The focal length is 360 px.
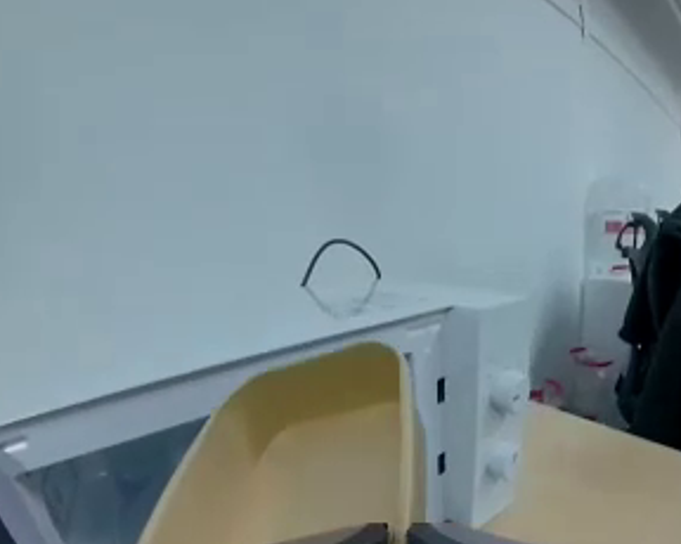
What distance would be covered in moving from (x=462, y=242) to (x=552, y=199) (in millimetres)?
569

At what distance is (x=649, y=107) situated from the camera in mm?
1954

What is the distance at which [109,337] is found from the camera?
2.045ft

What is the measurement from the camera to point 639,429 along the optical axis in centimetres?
53.5

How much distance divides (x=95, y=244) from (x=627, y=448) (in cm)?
94.5

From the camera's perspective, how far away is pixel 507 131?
3.788 feet

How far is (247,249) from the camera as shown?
29.85 inches

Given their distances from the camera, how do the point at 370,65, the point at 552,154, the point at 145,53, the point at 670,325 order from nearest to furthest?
the point at 670,325 < the point at 145,53 < the point at 370,65 < the point at 552,154

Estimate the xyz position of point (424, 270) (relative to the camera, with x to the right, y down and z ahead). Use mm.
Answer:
(235, -7, 993)

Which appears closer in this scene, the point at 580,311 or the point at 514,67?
the point at 514,67

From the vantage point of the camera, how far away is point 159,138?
0.66m

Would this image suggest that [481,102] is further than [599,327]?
No

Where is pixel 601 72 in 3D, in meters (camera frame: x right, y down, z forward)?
(1.320, -1.134, 1.550)

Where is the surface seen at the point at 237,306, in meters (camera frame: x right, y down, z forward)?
(-0.218, 0.068, 0.750)

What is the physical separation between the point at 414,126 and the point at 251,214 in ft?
1.69

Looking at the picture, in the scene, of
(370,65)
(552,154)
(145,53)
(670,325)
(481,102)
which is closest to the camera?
(670,325)

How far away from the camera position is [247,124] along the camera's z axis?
75.0 centimetres

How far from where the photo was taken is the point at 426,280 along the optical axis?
993mm

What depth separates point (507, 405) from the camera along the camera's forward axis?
0.27m

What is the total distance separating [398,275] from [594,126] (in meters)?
1.42

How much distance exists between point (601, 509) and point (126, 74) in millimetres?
1015

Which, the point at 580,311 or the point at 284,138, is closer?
the point at 284,138

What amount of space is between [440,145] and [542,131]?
58.2 centimetres
